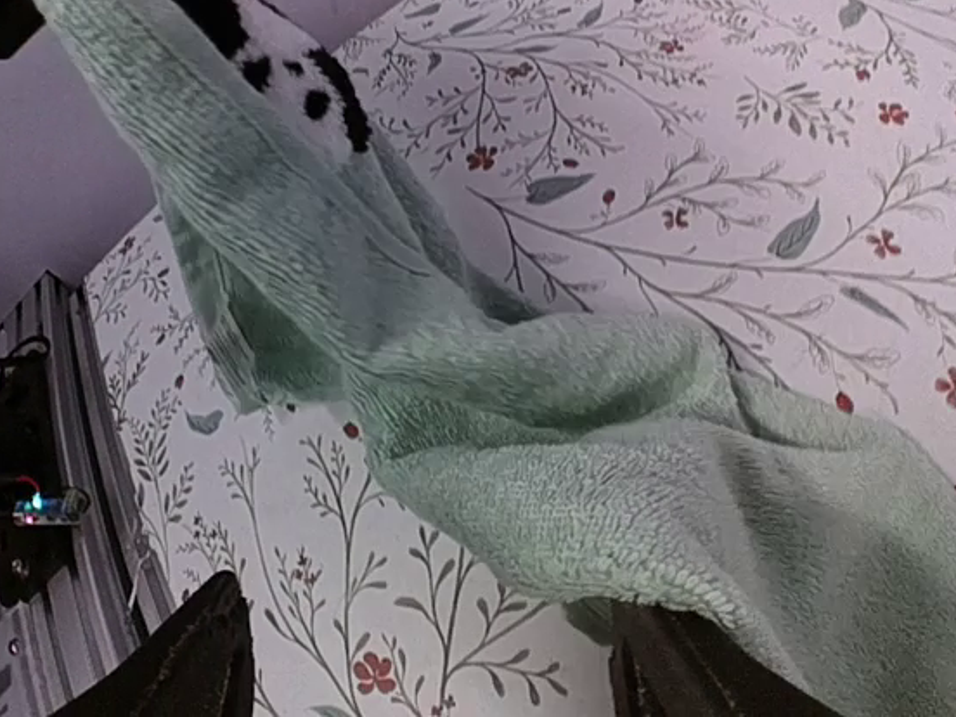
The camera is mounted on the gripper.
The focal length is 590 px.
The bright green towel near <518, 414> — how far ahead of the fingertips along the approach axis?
About 65 millimetres, forward only.

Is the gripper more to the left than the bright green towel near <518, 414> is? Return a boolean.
true

